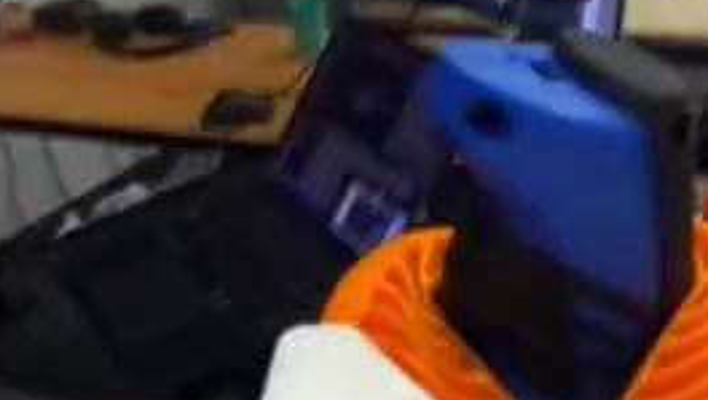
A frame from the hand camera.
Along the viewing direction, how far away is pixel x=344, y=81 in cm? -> Depth: 111 centimeters.
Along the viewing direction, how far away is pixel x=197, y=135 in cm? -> Depth: 163 centimeters.
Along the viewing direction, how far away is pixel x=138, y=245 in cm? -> Depth: 111 centimeters.
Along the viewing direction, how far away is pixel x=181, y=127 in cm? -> Depth: 166 centimeters.
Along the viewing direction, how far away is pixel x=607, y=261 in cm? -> Depth: 16 centimeters.
